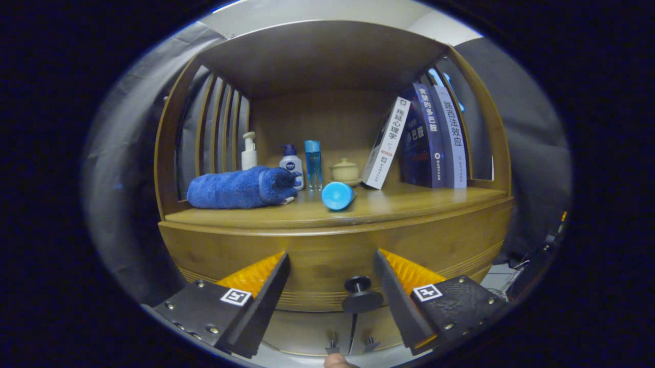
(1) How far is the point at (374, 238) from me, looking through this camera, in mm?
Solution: 146
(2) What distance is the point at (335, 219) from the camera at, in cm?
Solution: 15.2
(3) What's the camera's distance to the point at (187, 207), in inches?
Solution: 8.3
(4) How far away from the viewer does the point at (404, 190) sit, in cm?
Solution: 29.0
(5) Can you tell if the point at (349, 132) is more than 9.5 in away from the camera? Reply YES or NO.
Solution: YES.
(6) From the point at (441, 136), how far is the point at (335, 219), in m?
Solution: 0.298
